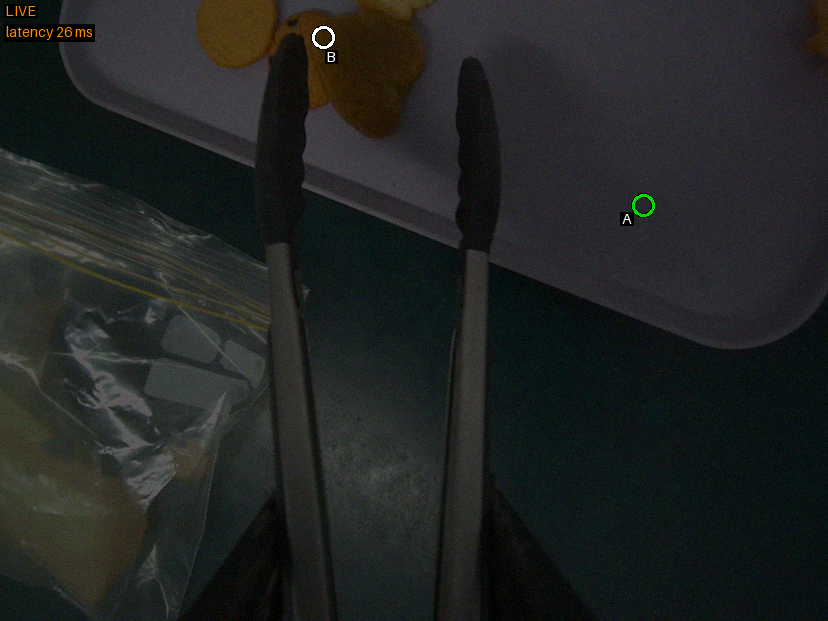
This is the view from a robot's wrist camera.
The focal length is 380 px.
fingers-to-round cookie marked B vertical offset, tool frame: Up 11.2 cm
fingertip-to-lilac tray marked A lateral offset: Right 11.8 cm
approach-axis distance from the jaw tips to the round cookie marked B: 14.8 cm
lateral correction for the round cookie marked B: Left 2.9 cm
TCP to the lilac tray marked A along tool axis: 11.0 cm
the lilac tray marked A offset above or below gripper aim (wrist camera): Up 4.7 cm
